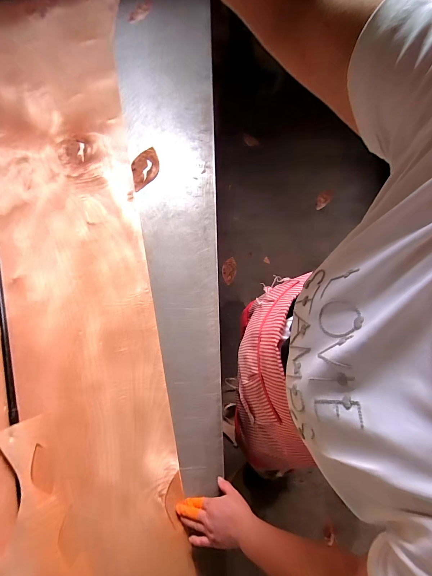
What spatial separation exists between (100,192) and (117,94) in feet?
1.452

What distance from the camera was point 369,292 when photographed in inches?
9.81

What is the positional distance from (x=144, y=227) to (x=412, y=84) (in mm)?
681

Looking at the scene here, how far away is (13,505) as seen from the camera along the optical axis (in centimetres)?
54.8

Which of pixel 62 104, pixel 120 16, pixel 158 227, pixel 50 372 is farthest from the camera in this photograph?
pixel 120 16

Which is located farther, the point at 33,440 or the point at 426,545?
the point at 33,440

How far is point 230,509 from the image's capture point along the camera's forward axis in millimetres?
504

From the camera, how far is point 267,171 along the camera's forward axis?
162.0 cm

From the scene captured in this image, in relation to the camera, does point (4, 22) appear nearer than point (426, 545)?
No

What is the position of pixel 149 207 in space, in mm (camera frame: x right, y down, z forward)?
(-198, -240, 823)

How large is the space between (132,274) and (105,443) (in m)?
0.400

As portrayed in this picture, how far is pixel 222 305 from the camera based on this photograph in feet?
4.940

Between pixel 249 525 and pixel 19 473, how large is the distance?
0.470m

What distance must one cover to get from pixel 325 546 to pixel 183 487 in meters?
0.292

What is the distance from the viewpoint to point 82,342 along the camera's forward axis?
26.58 inches

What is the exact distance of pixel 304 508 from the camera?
1.284 m

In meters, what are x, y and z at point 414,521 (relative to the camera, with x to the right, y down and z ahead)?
(0.140, 0.165, 0.196)

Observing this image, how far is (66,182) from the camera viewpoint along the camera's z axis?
0.845m

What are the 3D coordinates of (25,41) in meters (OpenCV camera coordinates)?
(-0.798, -1.032, 1.164)

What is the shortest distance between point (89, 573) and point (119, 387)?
32.9 cm

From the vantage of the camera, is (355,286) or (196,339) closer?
(355,286)

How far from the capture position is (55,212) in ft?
2.698

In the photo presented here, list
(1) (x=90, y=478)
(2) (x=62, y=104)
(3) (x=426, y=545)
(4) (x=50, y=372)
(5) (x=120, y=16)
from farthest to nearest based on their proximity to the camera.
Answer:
(5) (x=120, y=16), (2) (x=62, y=104), (4) (x=50, y=372), (1) (x=90, y=478), (3) (x=426, y=545)
